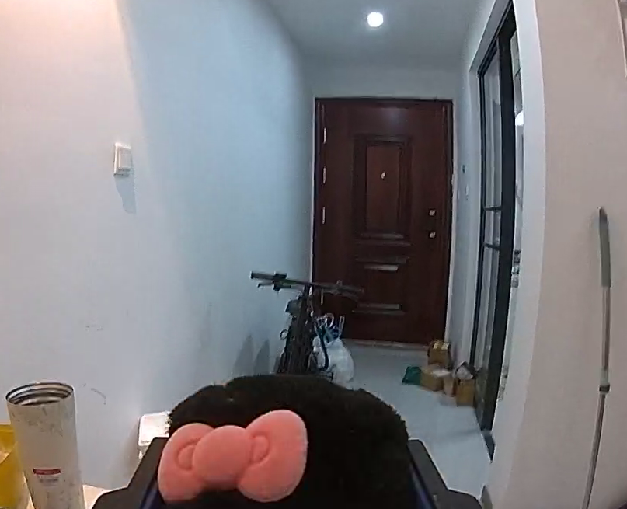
Q1. which is nearer, the white tumbler @ column 47, row 452 or the pink bow @ column 284, row 468
A. the white tumbler
B. the pink bow
A1. B. the pink bow

Q2. Give me the depth of pixel column 148, row 282.
A. 1.09 m
B. 1.53 m
A2. B. 1.53 m

Q3. Can you tell how far pixel column 298, row 235 is from the camera?
A. 2.01 m
B. 3.76 m
A3. B. 3.76 m

Q4. which is nearer, pixel column 197, row 106 or pixel column 109, row 254
A. pixel column 109, row 254
B. pixel column 197, row 106
A4. A. pixel column 109, row 254

Q5. Depth order question: does pixel column 182, row 481 come after pixel column 416, row 420 going away from the camera?
A. No
B. Yes
A5. A. No

Q6. Checking: how far is pixel column 511, row 95 from my camera right now?
A. 2.31 m
B. 4.70 m
A6. A. 2.31 m

